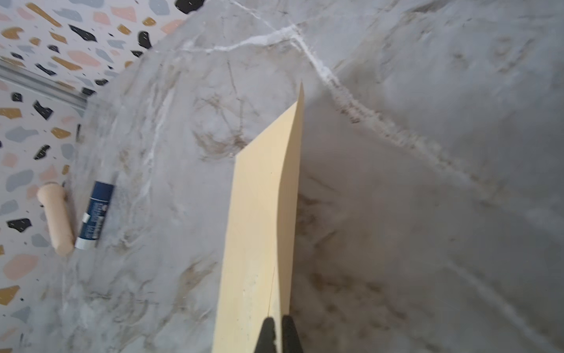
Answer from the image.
- Which sits in front relative to the camera, the surface at column 368, row 98 or the surface at column 456, row 287? Reply in plain English.
- The surface at column 456, row 287 sits closer.
- Which sits in front relative to the camera, the surface at column 202, row 38 or the surface at column 324, row 78? Reply in plain English.
- The surface at column 324, row 78 sits closer.
- Which sits in front relative to the camera, the surface at column 483, row 232 or the surface at column 91, row 289? Reply in plain English.
- The surface at column 483, row 232 sits closer.
